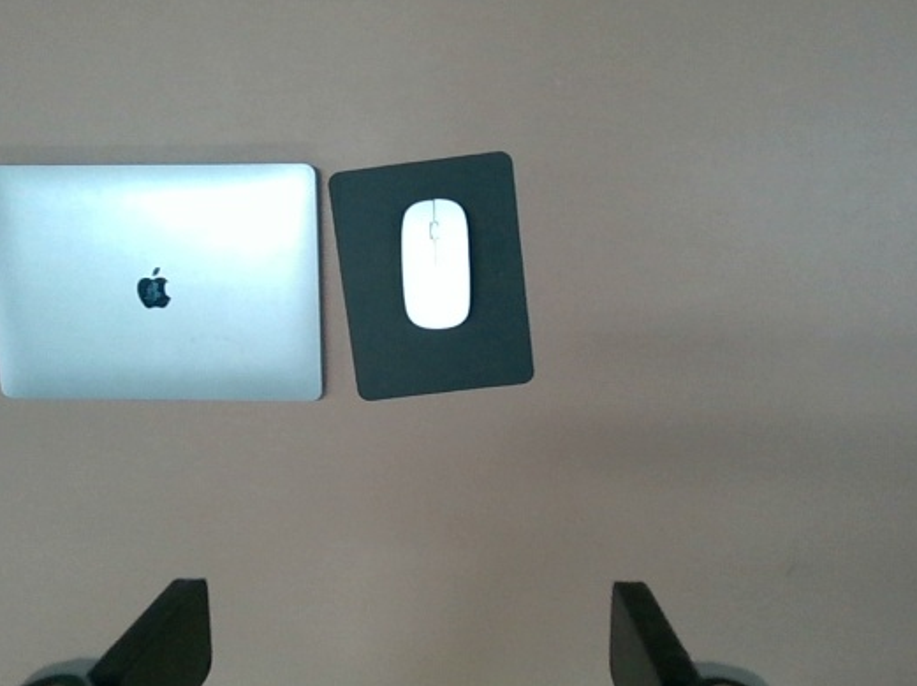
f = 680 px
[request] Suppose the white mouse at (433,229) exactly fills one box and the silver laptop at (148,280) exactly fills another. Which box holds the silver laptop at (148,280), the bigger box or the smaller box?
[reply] the bigger box
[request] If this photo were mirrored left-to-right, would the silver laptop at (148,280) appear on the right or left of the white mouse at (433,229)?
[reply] right
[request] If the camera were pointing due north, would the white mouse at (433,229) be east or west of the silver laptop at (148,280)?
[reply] east
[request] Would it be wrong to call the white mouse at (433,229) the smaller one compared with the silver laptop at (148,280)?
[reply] no
